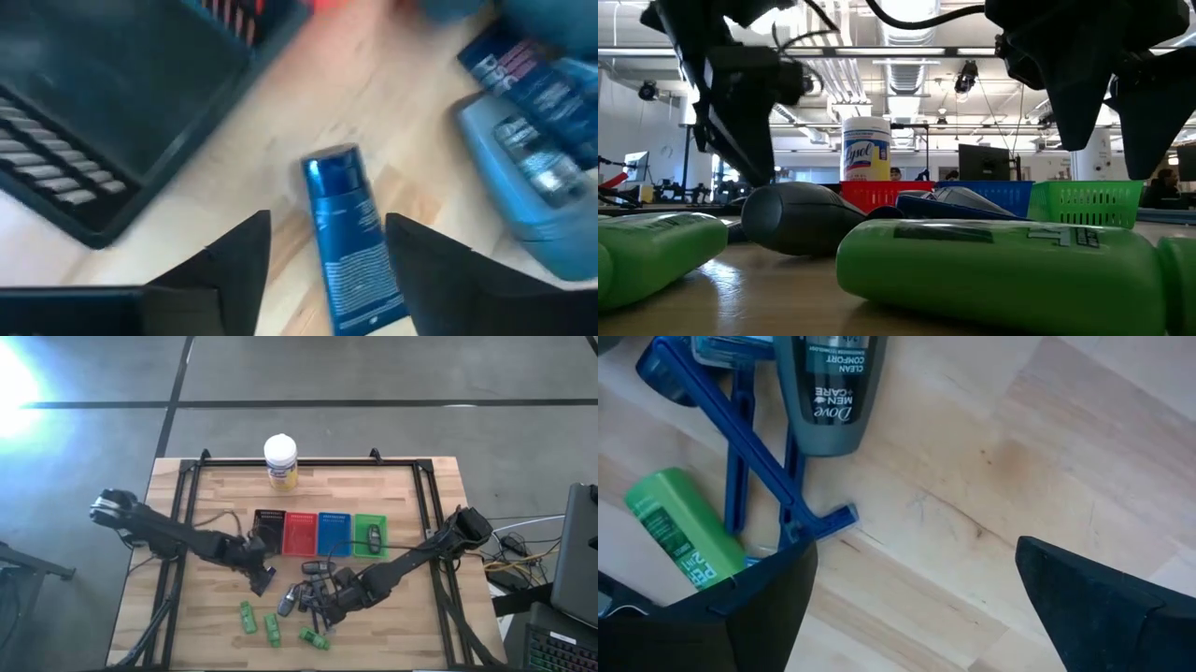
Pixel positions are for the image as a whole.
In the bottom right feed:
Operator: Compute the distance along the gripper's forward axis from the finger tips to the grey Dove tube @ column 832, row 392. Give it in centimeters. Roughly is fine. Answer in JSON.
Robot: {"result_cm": 3}
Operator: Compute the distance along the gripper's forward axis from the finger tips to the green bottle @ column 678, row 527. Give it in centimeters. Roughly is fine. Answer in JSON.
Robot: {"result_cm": 5}
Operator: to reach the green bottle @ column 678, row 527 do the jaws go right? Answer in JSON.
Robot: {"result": false}
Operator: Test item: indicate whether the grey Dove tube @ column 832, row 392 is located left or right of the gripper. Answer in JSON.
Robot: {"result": "left"}
